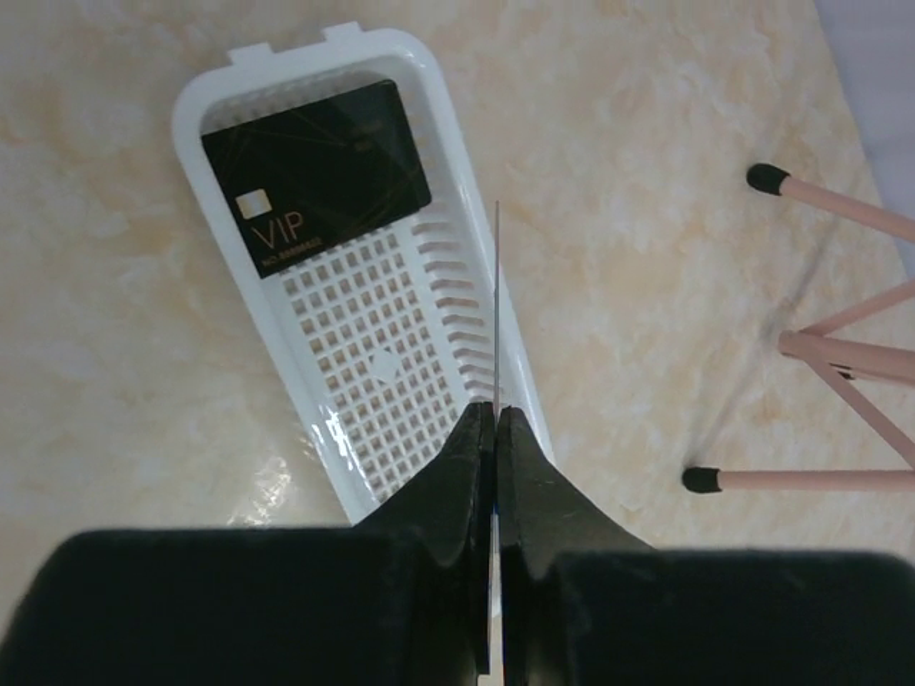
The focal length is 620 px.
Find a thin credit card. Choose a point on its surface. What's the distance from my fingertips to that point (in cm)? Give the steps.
Where the fingertips would meet: at (493, 423), depth ≈ 14.9 cm
Thin credit card: at (316, 165), depth ≈ 24.3 cm
Ahead = object depth − fingertip depth = 24.3 − 14.9 = 9.4 cm
Right of the fingertips ≈ -7.0 cm
Down from the fingertips ≈ -9.0 cm
Straight-line distance = √(ahead² + right² + down²) = √(9.4² + (-7.0)² + (-9.0)²) = 14.8 cm
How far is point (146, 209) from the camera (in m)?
0.229
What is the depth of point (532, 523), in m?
0.078
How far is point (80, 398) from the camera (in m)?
0.226
